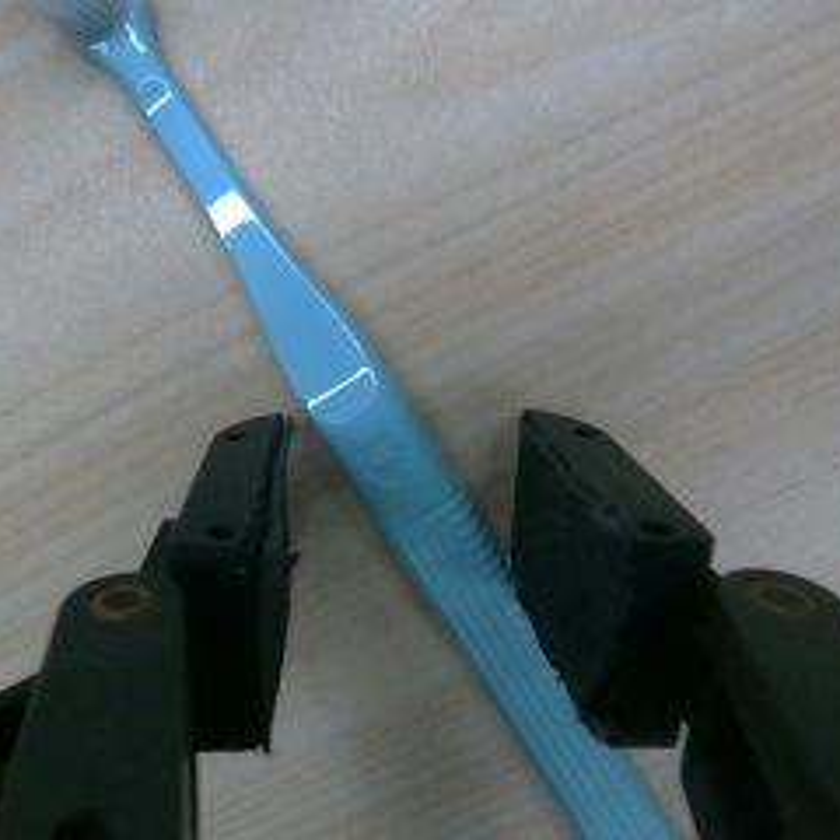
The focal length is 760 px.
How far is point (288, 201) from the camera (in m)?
0.107
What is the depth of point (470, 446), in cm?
11.3
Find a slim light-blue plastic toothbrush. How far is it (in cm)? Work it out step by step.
Pixel: (337, 358)
Opposite edges: (328, 438), (401, 390)
Apparent size = sqrt((401 - 328)^2 + (438 - 390)^2) = 87 px
Physical size: about 1.3 cm
Depth = focal length * physical size / apparent size = 760 * 1.3 / 87 = 11.4 cm
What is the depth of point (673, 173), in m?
0.104
